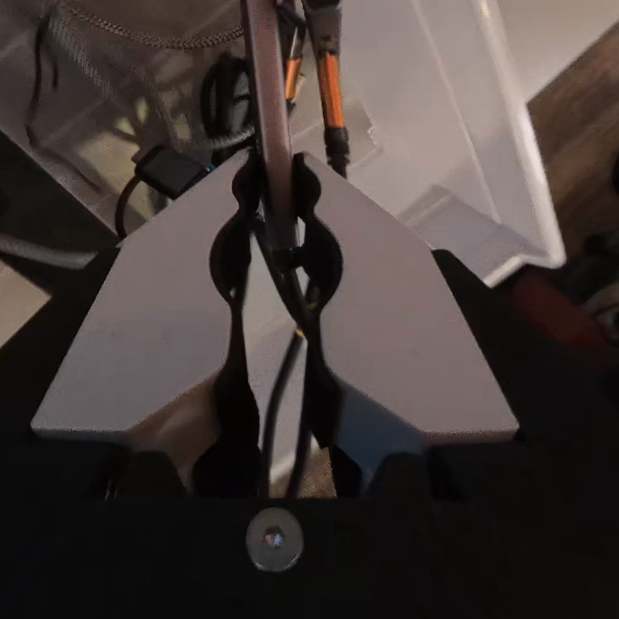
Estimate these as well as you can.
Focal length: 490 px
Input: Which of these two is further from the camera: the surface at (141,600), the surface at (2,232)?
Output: That would be the surface at (2,232).
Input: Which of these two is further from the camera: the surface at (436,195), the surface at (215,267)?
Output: That would be the surface at (436,195).
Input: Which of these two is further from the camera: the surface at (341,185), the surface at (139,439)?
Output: That would be the surface at (341,185).
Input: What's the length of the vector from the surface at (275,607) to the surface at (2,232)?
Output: roughly 13.6 centimetres
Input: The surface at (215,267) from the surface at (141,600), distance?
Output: ~5.3 centimetres
